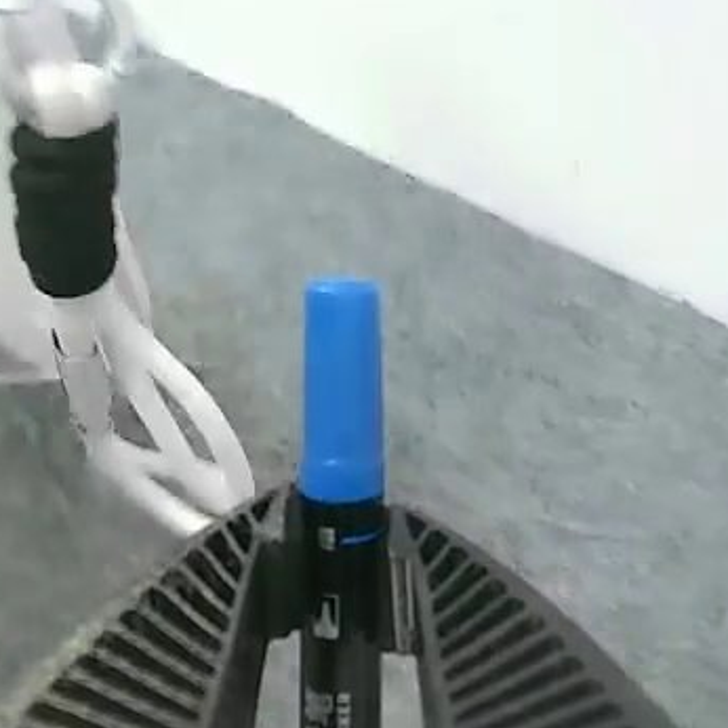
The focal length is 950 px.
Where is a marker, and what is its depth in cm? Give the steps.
Pixel: (344, 381)
Endpoints: (304, 555), (381, 555)
Span in pixels = 381 − 304 = 77 px
Physical span ≈ 1.0 cm
Distance = focal length × physical span / span in pixels = 950 × 1.0 / 77 = 12.3 cm
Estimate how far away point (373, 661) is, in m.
0.124
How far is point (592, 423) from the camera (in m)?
0.345
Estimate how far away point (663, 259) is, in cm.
46.8
